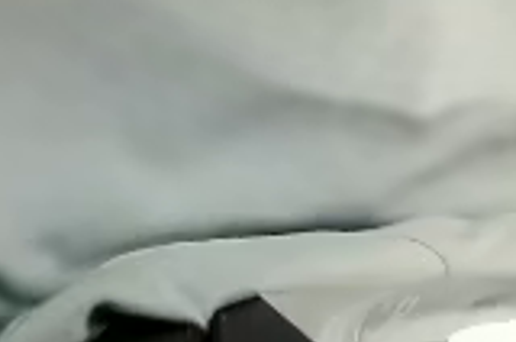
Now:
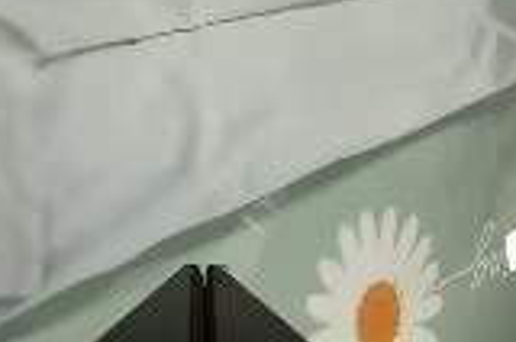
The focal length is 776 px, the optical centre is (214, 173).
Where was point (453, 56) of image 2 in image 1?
out of view
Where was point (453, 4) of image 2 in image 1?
out of view
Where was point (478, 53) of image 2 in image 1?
out of view
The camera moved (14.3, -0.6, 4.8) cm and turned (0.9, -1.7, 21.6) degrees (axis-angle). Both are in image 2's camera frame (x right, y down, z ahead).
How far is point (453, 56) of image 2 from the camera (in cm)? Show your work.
Match in image 1: out of view, so can't triangulate
Depth ~ 45.5 cm
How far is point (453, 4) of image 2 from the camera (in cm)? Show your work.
Match in image 1: out of view, so can't triangulate
Depth ~ 45.2 cm
